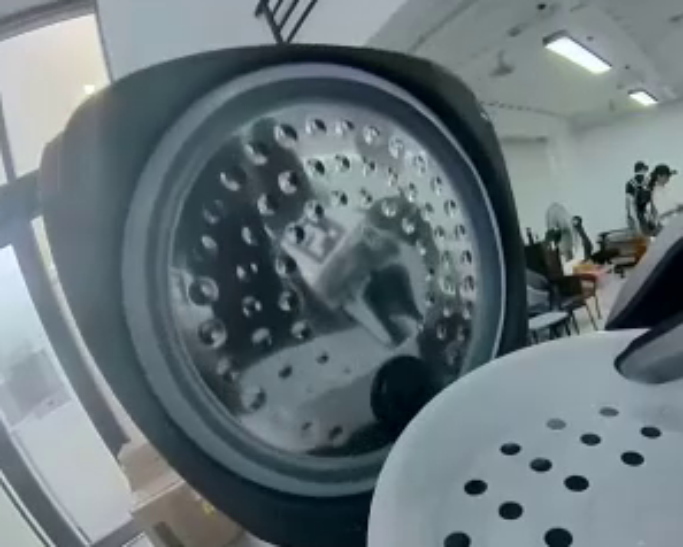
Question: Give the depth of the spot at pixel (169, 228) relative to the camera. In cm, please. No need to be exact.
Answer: 14 centimeters

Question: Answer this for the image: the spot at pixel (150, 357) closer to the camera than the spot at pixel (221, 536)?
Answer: yes

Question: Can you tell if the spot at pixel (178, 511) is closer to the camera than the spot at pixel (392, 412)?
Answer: no

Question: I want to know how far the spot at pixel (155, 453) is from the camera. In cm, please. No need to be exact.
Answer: 185 centimeters

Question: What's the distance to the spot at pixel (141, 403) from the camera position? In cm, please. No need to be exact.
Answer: 12 centimeters

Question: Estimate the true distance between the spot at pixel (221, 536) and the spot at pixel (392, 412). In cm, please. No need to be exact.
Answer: 204 centimeters

